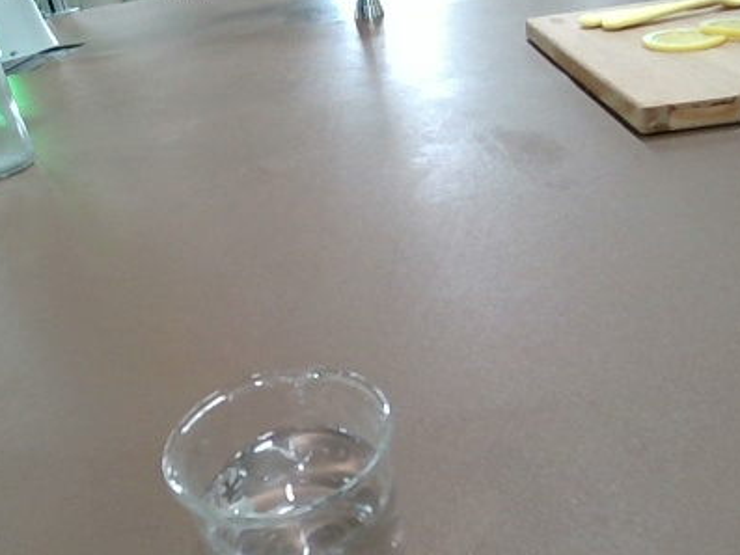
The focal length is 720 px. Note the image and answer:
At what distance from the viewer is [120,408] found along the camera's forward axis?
262mm

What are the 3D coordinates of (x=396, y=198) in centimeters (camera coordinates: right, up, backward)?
(1.4, 4.4, -40.8)

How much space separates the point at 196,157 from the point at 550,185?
267 mm

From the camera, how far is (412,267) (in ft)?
1.085

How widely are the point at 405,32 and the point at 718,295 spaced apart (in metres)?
0.644

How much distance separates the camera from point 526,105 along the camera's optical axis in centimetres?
52.7

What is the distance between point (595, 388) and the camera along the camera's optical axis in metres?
0.237

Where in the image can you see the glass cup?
[289,524]

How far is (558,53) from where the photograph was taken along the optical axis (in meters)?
0.609

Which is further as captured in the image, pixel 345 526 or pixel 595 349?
pixel 595 349

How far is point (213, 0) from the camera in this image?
4.743 feet

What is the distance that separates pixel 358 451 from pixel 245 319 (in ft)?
0.462

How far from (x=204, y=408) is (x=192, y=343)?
122 mm

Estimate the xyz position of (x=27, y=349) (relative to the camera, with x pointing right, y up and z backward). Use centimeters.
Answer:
(-15.2, -3.2, -31.2)

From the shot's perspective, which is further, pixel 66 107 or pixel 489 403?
pixel 66 107

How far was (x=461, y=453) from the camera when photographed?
21.8cm

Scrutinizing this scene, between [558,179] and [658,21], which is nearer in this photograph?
[558,179]

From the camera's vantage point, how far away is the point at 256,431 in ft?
0.603
